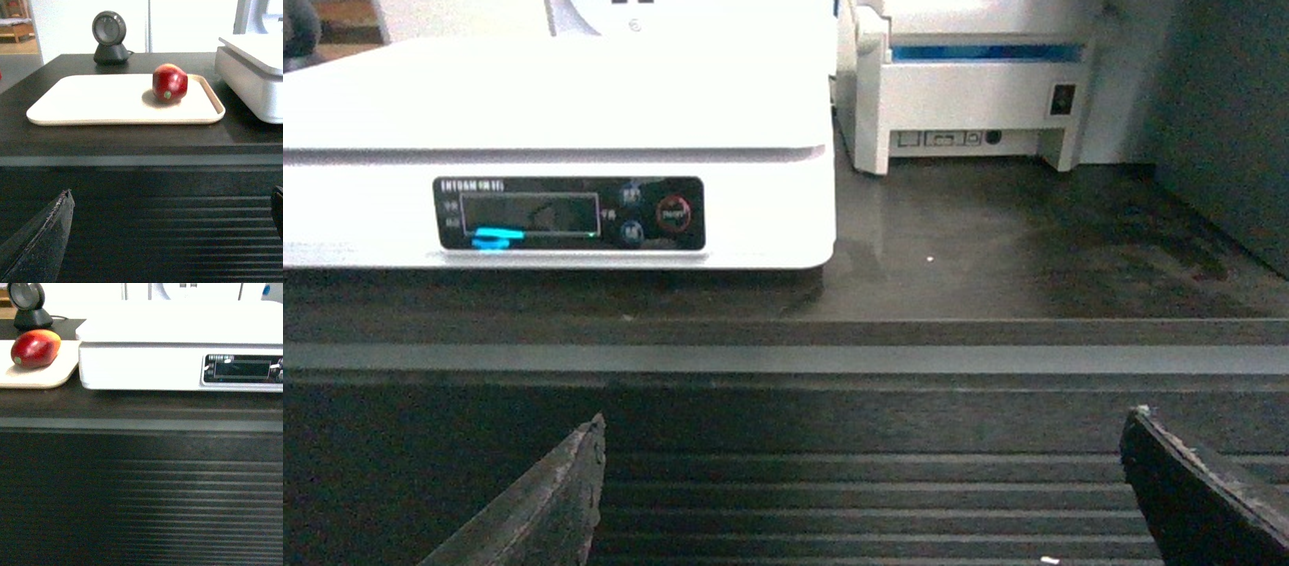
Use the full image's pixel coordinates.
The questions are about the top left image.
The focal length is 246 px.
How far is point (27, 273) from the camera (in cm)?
6.9
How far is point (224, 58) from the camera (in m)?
0.475
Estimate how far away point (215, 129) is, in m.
0.347
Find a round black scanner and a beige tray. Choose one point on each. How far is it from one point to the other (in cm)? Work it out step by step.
Round black scanner: at (110, 45), depth ≈ 67.8 cm
Beige tray: at (125, 100), depth ≈ 44.5 cm
Offset across the image ≈ 20.3 cm
Depth offset = 67.8 − 44.5 = 23.3 cm
Straight-line distance = √(offset across the image² + depth offset²) = √(20.3² + 23.3²) = 30.9 cm
